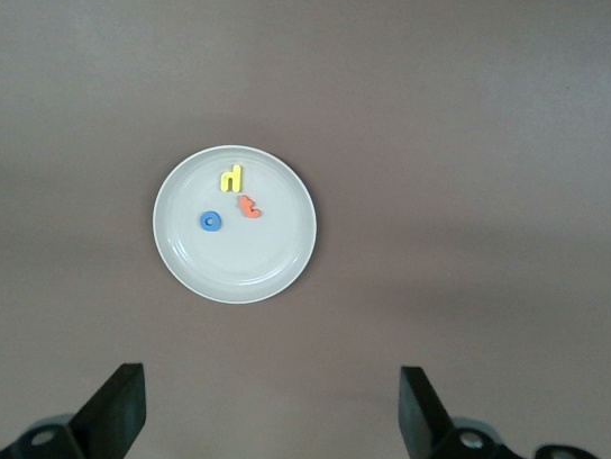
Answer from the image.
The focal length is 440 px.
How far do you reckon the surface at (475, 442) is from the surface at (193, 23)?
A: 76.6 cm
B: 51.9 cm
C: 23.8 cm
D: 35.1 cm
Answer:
B
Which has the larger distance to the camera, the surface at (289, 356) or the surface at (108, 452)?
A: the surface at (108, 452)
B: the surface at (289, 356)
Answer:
B
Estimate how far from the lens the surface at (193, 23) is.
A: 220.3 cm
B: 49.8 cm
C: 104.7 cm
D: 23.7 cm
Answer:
B
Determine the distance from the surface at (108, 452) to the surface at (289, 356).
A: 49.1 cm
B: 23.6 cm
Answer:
A
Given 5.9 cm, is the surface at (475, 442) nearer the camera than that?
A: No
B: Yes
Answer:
A
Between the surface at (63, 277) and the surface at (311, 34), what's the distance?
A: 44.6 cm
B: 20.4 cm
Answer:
A
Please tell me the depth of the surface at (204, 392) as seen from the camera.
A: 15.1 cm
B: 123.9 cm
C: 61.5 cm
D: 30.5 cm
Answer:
C
